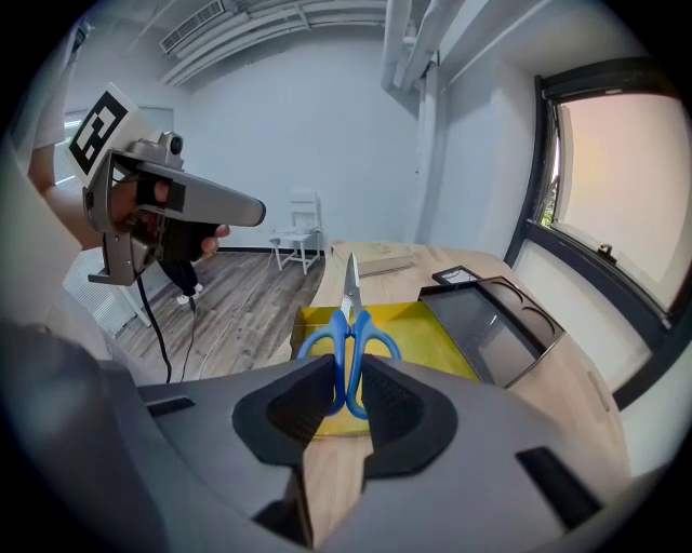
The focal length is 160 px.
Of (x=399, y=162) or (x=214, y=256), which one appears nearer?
(x=399, y=162)

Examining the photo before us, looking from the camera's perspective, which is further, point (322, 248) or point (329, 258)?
point (322, 248)

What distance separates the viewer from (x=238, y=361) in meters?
0.93

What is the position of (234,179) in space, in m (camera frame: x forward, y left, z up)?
(1.729, 1.502, 1.278)

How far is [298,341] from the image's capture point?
0.24m

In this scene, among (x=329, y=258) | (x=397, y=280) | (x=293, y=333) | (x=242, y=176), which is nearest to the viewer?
(x=293, y=333)

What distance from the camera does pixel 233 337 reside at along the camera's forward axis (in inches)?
42.39

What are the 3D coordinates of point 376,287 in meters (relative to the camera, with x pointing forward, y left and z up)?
(0.417, -0.075, -0.030)

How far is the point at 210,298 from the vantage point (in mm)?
1410

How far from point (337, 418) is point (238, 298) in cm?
166.3

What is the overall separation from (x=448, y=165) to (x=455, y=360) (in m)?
1.50

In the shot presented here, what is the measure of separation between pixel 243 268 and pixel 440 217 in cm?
228.4

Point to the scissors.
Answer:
(348, 325)

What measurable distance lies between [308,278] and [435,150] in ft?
5.79

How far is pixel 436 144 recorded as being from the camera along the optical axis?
3.573ft

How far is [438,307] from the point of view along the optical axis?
0.871 feet

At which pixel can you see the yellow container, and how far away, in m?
[438,345], 0.257 m

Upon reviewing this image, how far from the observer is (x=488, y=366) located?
0.537 ft

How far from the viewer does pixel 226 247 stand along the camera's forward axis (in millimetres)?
2282
